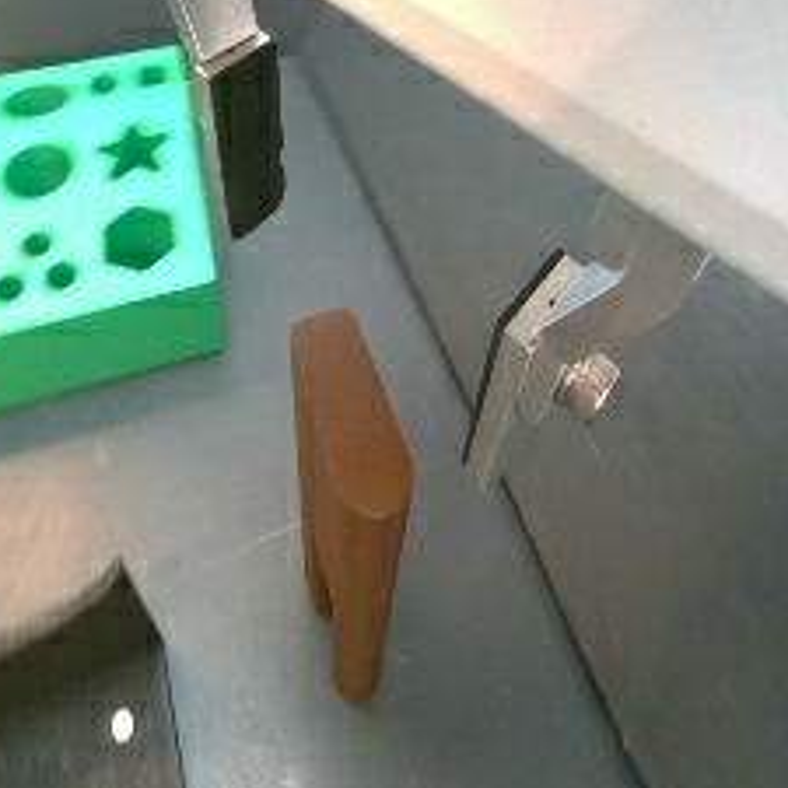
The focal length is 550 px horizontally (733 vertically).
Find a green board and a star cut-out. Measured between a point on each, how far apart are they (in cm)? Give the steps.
Green board: at (50, 225), depth: about 36.4 cm
Star cut-out: at (134, 152), depth: about 41.4 cm
Gap in the image plane: about 6.7 cm
Depth gap = 41.4 - 36.4 = 5.0 cm
Straight-line distance = sqrt(gap in the image plane^2 + depth gap^2) = sqrt(6.7^2 + 5.0^2) = 8.4 cm
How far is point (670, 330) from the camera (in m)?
0.272
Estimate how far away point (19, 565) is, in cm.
30.9
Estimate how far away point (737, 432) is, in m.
0.246
